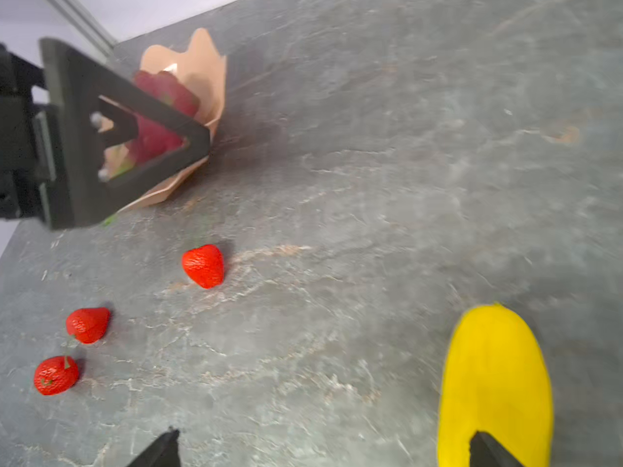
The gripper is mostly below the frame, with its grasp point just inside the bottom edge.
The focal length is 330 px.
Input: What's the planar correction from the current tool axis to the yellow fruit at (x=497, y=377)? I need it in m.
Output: 0.091 metres to the right, 0.037 metres down
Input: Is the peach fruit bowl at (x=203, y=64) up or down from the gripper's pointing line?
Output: up
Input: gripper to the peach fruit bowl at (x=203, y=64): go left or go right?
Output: left
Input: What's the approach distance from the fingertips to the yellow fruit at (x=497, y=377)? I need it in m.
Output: 0.063 metres
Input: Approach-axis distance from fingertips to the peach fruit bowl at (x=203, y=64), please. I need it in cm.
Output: 40.3 centimetres
